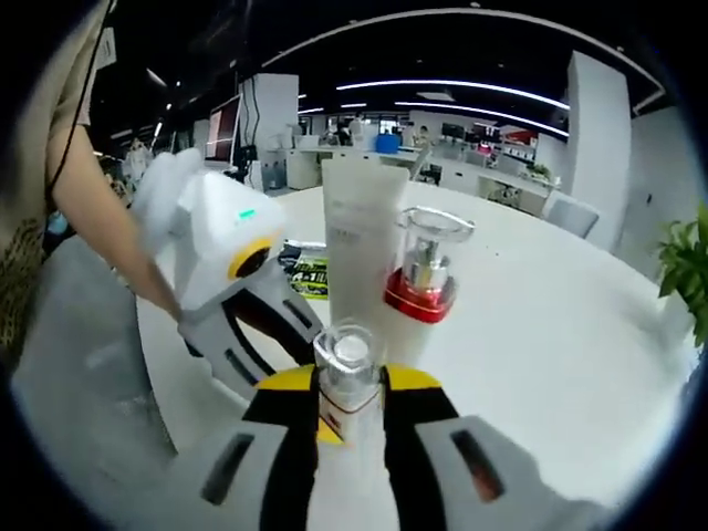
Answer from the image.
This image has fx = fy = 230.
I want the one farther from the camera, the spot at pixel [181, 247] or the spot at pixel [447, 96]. the spot at pixel [447, 96]
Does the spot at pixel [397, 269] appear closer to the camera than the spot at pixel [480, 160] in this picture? yes
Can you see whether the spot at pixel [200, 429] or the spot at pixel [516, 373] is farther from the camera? the spot at pixel [516, 373]
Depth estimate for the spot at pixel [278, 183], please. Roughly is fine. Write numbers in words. three thousand nine hundred thirty-six millimetres
